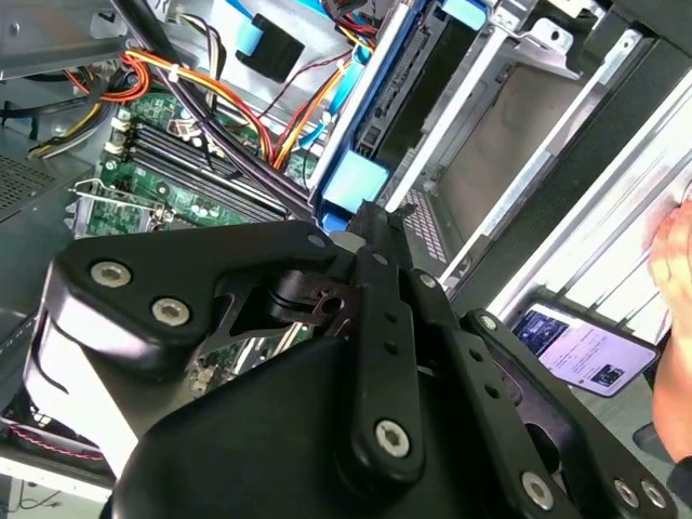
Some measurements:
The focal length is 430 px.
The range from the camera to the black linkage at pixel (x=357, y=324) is 88 mm.
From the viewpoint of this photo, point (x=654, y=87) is 159 mm away.
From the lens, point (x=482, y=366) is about 92 mm away.
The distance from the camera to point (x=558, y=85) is 211 mm.
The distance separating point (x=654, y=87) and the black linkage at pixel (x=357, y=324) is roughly 156 mm.
